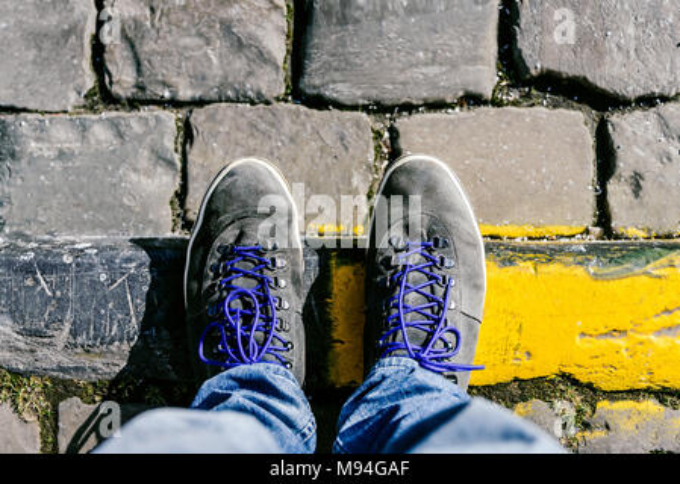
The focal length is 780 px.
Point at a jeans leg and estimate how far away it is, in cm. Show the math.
Location: (430, 418)
Edge pixels: (346, 406), (561, 448)
Apparent size = sqrt((561 - 346)^2 + (448 - 406)^2) = 219 px
Actual size ≈ 16.3 cm
Depth = focal length * actual size / apparent size = 780 * 16.3 / 219 = 58.1 cm
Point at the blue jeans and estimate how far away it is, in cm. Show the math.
Location: (364, 416)
Edge pixels: (109, 439), (559, 448)
Apparent size = sqrt((559 - 109)^2 + (448 - 439)^2) = 450 px
Actual size ≈ 33.9 cm
Depth = focal length * actual size / apparent size = 780 * 33.9 / 450 = 58.8 cm
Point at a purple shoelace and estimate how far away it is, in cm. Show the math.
Location: (423, 312)
Edge pixels: (409, 242), (433, 371)
Apparent size = sqrt((433 - 409)^2 + (371 - 242)^2) = 131 px
Actual size ≈ 11.7 cm
Depth = focal length * actual size / apparent size = 780 * 11.7 / 131 = 69.7 cm
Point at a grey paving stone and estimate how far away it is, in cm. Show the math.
Location: (512, 162)
Edge pixels: (396, 124), (592, 189)
Apparent size = sqrt((592 - 396)^2 + (189 - 124)^2) = 206 px
Actual size ≈ 20.5 cm
Depth = focal length * actual size / apparent size = 780 * 20.5 / 206 = 77.6 cm
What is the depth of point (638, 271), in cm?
69.3
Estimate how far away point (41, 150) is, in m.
0.78
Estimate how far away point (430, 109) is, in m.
0.78
